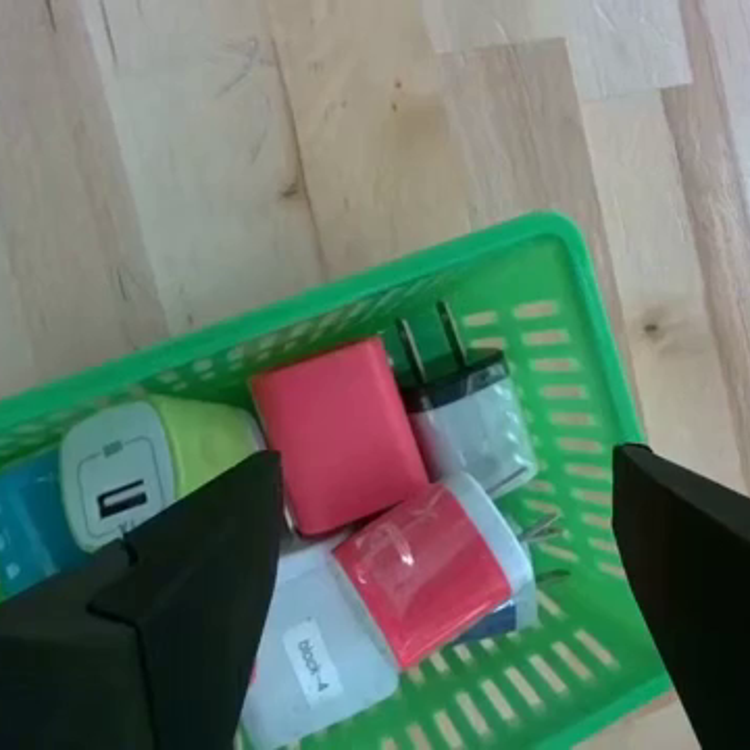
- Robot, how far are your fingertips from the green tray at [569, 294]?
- 62mm in a straight line.
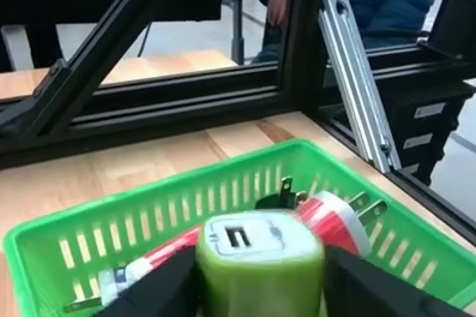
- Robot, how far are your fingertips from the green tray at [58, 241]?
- 87mm in a straight line.
